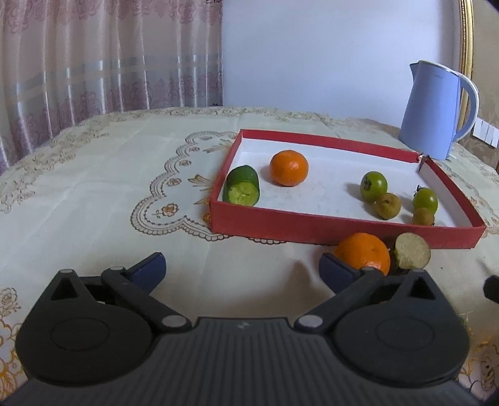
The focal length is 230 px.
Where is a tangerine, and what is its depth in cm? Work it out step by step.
Location: (288, 165)
Edges: (269, 168), (308, 168)
Apparent size = 308 - 269 = 39 px
Real size: about 4.5 cm
Distance from the camera = focal length * real size / apparent size = 230 * 4.5 / 39 = 26.5 cm
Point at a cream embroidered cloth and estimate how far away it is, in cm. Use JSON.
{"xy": [120, 188], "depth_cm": 25.5}
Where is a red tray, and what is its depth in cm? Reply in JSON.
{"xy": [324, 207], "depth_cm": 23.3}
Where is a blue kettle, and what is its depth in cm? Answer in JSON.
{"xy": [428, 126], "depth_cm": 39.9}
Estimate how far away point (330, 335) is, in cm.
5.5
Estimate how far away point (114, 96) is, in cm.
76.9
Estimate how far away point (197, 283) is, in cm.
15.5
